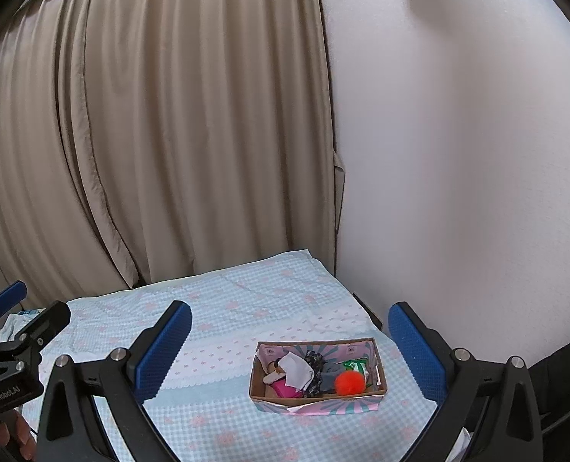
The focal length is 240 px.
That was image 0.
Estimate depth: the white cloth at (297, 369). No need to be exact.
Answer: 48 cm.
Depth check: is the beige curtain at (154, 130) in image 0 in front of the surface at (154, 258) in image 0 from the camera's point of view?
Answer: Yes.
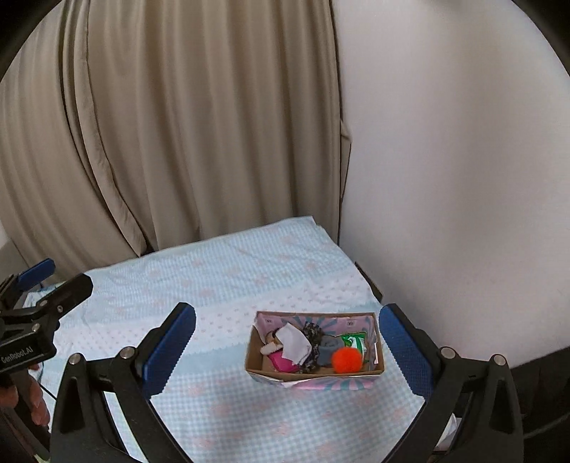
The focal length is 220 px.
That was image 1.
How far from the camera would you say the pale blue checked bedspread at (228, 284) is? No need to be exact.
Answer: 73 cm.
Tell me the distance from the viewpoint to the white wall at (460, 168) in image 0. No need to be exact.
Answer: 42 cm.
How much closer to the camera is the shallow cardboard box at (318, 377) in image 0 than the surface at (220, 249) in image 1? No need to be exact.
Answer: 37 cm.
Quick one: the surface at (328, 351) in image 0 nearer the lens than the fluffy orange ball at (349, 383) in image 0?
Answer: No.
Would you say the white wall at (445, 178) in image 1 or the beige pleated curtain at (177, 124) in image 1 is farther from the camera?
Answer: The beige pleated curtain.
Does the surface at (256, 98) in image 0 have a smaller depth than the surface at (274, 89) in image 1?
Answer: No.
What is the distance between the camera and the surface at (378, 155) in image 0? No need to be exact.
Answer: 70 cm.
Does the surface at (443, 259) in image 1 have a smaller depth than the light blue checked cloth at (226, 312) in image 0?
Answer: Yes.
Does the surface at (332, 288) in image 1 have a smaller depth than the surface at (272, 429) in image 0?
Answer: No.
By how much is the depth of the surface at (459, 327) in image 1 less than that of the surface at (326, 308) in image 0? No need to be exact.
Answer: 31 cm.
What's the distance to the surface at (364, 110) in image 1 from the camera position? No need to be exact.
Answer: 63 cm.
